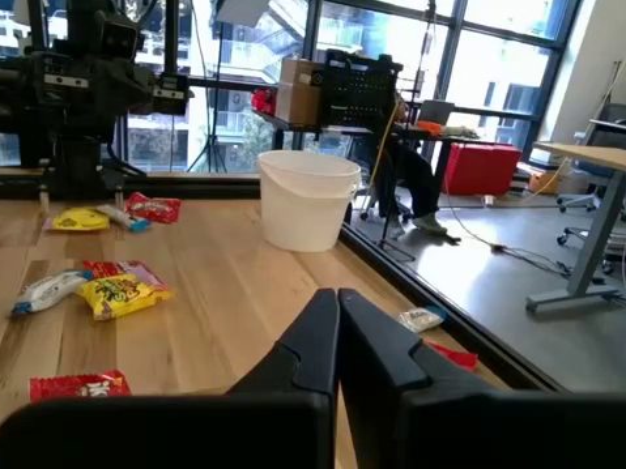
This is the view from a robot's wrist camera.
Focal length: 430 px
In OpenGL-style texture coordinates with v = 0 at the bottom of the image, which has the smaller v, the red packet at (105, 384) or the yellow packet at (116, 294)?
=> The red packet.
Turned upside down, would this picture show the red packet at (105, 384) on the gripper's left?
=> No.
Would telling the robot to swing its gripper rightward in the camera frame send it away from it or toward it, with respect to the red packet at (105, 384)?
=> Away from it.
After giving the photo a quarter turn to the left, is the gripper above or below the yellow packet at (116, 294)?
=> Above.
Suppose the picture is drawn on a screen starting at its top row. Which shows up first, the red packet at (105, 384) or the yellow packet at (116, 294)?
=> The yellow packet.
